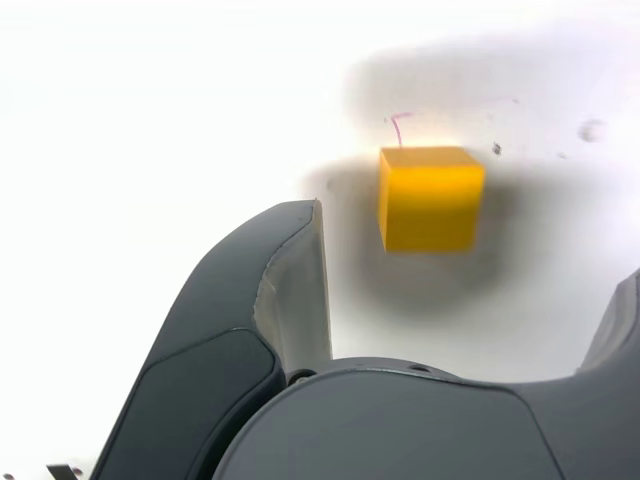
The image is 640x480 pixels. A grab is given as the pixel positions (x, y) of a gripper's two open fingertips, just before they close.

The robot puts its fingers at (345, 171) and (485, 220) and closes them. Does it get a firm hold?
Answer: Yes

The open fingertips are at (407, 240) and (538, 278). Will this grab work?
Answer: No

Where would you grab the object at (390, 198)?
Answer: [[338, 185], [504, 191]]

